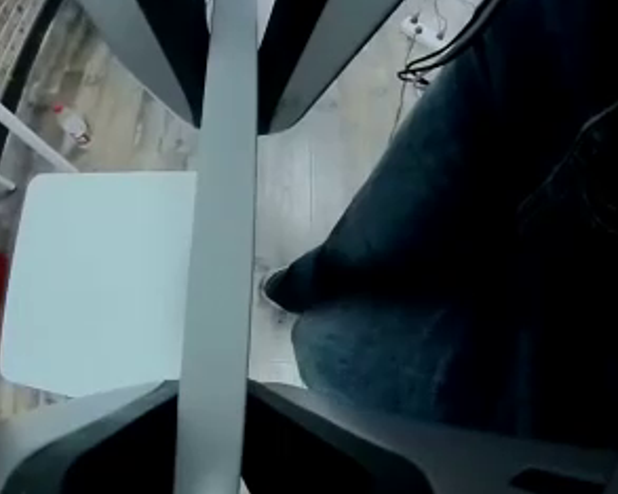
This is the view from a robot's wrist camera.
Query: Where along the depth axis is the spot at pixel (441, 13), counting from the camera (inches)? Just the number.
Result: 49.4
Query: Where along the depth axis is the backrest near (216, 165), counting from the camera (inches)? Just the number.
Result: 3.6
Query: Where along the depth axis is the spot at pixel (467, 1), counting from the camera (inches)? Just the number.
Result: 51.6
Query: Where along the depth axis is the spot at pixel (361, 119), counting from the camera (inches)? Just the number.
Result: 41.7
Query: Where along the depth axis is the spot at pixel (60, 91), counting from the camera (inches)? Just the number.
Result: 35.5
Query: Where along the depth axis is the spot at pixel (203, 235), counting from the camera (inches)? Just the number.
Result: 3.5
